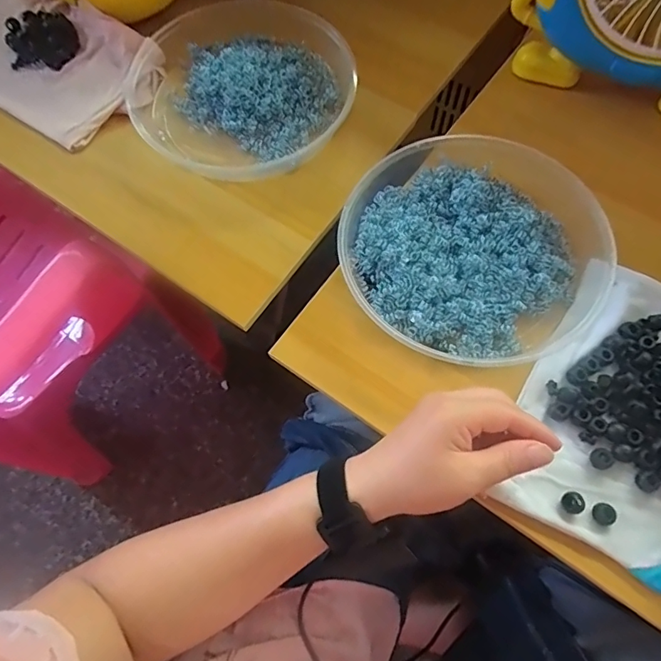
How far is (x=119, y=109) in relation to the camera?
1.641ft

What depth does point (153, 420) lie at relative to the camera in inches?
35.86

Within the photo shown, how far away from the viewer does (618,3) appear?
0.440 m

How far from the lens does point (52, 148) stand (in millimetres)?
486

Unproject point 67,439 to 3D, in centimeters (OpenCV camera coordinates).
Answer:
(-44.5, 18.4, 80.5)

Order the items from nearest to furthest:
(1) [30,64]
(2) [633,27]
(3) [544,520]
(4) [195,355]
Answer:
1. (3) [544,520]
2. (2) [633,27]
3. (1) [30,64]
4. (4) [195,355]

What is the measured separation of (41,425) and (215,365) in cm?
31.7

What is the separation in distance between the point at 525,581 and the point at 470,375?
215 mm

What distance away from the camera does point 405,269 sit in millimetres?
420

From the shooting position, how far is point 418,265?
1.384 ft

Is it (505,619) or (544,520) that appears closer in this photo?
(544,520)

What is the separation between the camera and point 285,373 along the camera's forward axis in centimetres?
90.8

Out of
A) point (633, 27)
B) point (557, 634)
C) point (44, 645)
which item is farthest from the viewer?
point (633, 27)

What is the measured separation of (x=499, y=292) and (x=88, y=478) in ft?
2.630

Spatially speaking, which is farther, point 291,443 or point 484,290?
point 291,443

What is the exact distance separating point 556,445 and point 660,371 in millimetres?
122

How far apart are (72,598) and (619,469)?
40.8cm

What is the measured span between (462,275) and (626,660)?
0.335 meters

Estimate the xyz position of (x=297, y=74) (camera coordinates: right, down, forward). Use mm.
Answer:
(-35, -275, 514)

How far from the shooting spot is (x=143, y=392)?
3.056ft

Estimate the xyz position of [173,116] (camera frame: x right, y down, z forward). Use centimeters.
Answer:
(-16.6, -22.8, 50.7)

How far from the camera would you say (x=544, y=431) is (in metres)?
0.338

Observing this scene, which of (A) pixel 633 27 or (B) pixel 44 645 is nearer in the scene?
(B) pixel 44 645
